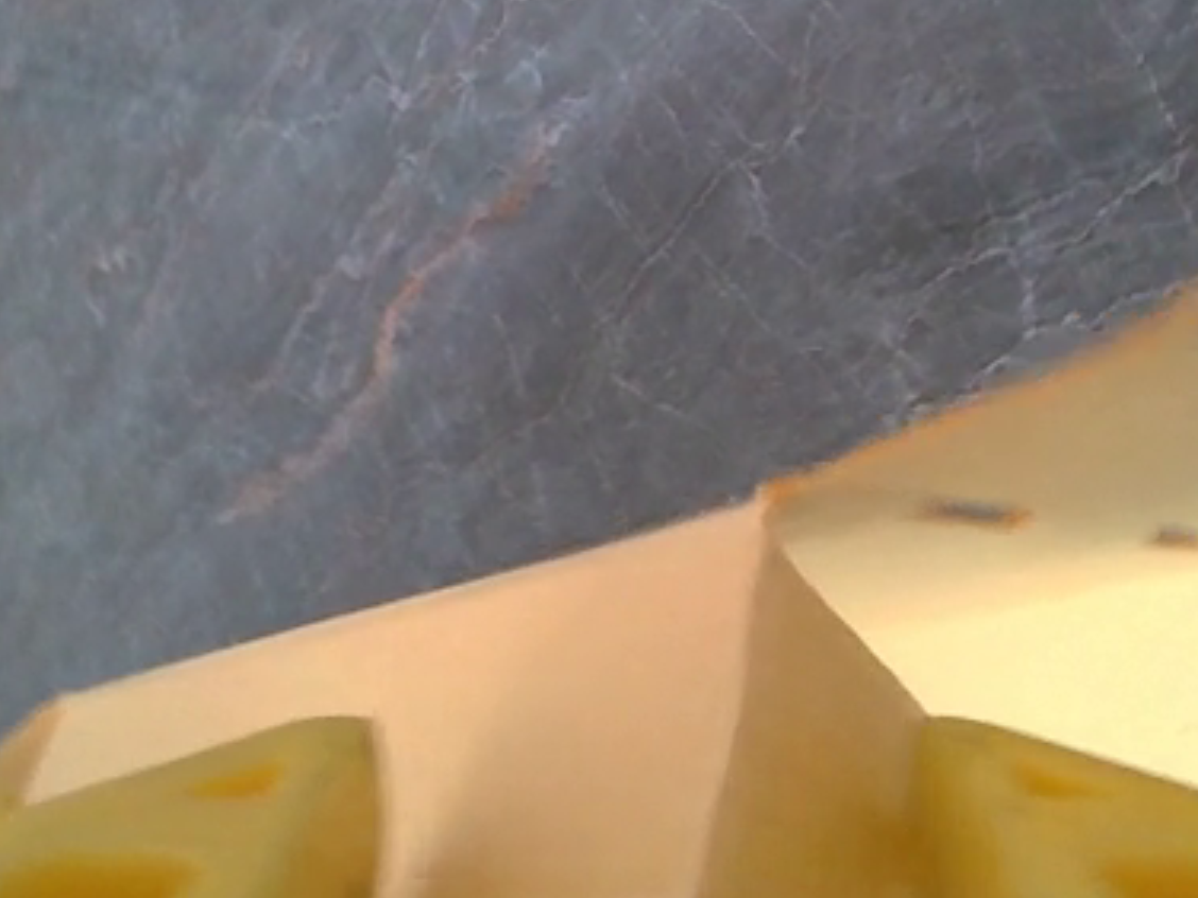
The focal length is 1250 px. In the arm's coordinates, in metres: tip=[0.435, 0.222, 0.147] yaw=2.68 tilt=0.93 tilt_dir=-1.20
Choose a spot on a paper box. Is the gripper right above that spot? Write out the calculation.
Paper box: pixel (565, 734)
Going straight down, the gripper lands at: (645, 776)
Offset right in the picture: about -0.012 m
Offset up in the picture: about 0.001 m
Picture right, in the arm's axes = (cos(yaw), sin(yaw)) = (cos(2.68), sin(2.68)) = (-0.895, 0.445)
Picture up, in the arm's axes = (-sin(yaw), cos(yaw)) = (-0.445, -0.895)
Move = offset right * picture right + offset up * picture up = -0.012 * (-0.895, 0.445) + 0.001 * (-0.445, -0.895) = (0.010, -0.006) m
New position = tip + move = (0.435, 0.222) + (0.010, -0.006) = (0.445, 0.216) m
Length of the move = sqrt(0.010^2 + (-0.006)^2) = 0.012 m
Lined up (within 0.02 m)? 0.012 < 0.02, so yes
